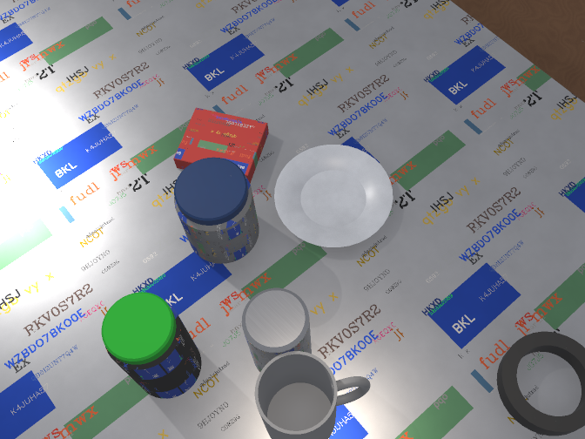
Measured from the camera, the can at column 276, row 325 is 64 centimetres away.
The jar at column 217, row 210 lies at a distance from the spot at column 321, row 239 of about 15 centimetres.
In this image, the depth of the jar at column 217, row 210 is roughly 71 centimetres.
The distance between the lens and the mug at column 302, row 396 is 72 centimetres.
